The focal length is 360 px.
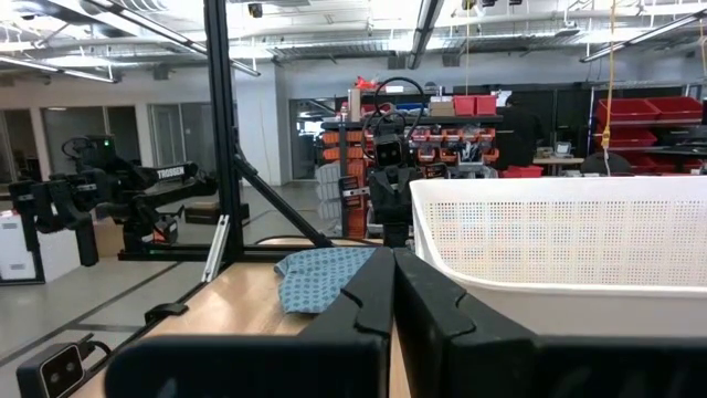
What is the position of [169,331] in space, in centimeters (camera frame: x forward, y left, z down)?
(50.2, 26.2, 18.4)

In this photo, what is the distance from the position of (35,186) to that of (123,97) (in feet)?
17.18

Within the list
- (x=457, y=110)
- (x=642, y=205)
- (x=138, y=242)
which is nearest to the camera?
(x=642, y=205)

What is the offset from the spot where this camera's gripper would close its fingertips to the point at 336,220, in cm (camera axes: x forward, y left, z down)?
(246.4, 14.4, 12.6)

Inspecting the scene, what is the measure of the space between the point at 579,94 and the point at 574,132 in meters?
0.38

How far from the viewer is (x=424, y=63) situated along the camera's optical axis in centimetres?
455.9

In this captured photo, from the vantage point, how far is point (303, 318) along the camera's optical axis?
1.727ft

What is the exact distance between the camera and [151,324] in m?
0.52

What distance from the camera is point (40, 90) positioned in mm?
4788

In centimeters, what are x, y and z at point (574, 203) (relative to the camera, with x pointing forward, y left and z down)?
(37.8, -23.4, 0.4)

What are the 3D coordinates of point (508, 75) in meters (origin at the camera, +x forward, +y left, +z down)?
(4.297, -1.853, -1.501)

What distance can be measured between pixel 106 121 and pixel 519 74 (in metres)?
5.43

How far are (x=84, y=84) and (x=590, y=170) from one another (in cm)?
599.2

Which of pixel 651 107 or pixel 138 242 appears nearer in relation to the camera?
pixel 138 242

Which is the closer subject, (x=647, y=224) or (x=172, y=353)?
(x=172, y=353)

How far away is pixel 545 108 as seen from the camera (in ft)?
11.82

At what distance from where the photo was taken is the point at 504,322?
0.06m

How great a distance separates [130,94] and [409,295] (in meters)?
5.89

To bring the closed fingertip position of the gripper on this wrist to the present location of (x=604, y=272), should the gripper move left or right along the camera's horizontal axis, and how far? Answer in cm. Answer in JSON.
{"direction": "right", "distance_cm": 26.0}

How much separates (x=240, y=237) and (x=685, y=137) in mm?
4270

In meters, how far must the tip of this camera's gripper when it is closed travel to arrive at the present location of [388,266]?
0.02

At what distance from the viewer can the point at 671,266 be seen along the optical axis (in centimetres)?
37.7

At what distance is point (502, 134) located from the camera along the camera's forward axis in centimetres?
214.4

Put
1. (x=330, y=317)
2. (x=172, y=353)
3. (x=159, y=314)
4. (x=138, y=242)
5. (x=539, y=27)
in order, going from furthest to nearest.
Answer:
(x=539, y=27) → (x=138, y=242) → (x=159, y=314) → (x=330, y=317) → (x=172, y=353)

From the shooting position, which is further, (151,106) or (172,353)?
(151,106)

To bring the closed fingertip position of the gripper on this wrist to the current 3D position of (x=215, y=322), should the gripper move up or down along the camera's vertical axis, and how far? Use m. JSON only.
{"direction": "down", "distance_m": 0.160}

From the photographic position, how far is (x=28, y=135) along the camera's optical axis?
15.465 ft
